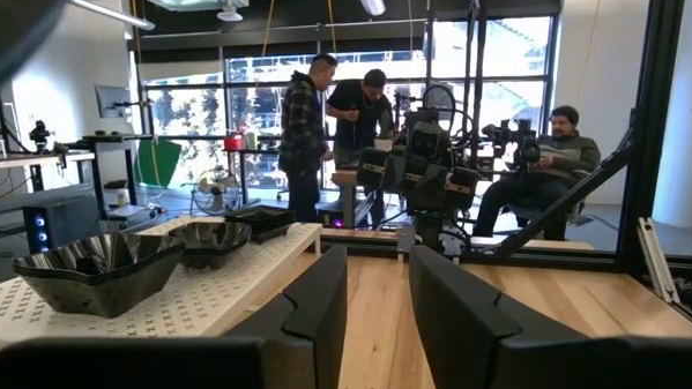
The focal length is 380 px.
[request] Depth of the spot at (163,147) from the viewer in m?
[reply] 4.53
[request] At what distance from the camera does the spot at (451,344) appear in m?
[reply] 0.08
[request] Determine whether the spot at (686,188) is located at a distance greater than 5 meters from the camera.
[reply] no
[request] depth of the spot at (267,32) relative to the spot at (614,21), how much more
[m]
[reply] 0.71
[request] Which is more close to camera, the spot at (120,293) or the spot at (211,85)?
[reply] spot at (120,293)
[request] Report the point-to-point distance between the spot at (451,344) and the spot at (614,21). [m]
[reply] 4.70
